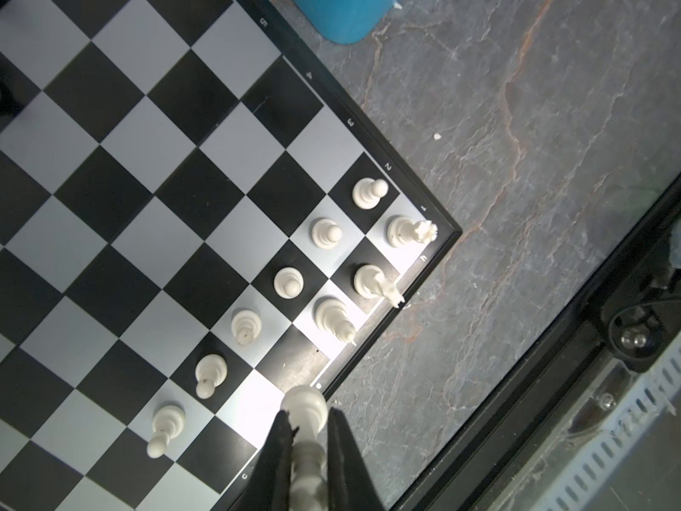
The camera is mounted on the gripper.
Estimate the camera's range to point [630, 86].
Answer:
23.5 cm
How long would a straight line from point [199, 307] to point [630, 86] be?
Answer:
33.1 cm
How far from the camera would you say point [199, 307] is?
Answer:
14.4 cm
how about point [407, 450], is it farther than 43 cm from the camera
Reply YES or NO.
Answer:
NO
I wonder if point [636, 91] is further away from the camera than point [333, 383]. Reply YES or NO.
Answer:
YES
How far back from the lens is point [286, 292]?
Answer:
13.7 cm
Judging from the image, how far is point [636, 91] from point [631, 242]?
Answer:
10.4 cm
What's the straight distance from point [286, 292] over to point [407, 450]?
Answer:
14.9 cm
